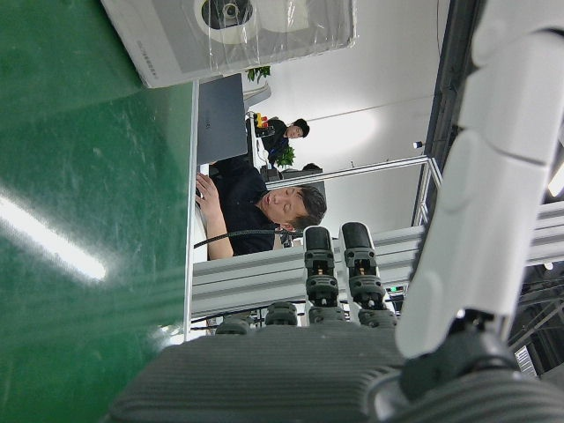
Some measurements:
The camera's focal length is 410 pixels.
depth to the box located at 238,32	278 millimeters
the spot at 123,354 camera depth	223 millimeters
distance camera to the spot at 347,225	238 millimeters
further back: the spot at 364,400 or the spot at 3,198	The spot at 3,198
